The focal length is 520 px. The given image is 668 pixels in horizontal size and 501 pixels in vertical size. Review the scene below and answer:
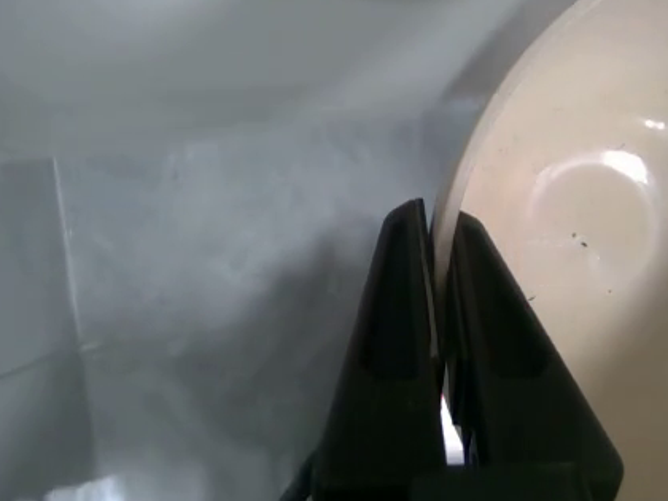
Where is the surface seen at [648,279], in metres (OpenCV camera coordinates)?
(0.102, 0.009, 0.157)

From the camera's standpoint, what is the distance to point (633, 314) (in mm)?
158

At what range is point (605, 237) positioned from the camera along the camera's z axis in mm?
157

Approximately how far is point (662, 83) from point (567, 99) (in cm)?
3.0

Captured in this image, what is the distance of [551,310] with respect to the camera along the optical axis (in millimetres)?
158

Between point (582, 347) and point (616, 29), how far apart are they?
0.313 feet

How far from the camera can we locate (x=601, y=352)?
158mm

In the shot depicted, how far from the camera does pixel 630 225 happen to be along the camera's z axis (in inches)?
6.16

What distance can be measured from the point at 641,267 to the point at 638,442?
0.054 meters

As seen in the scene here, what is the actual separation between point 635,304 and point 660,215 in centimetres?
3.0

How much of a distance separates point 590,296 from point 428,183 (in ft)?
1.563

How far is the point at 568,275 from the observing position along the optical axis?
158mm

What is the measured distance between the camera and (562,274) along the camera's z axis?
0.519 feet

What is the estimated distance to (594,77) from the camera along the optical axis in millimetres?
133

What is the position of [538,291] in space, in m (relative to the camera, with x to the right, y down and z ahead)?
(0.065, 0.013, 0.158)

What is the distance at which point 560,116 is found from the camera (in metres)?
0.140

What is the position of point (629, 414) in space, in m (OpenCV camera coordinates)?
(0.091, 0.050, 0.149)
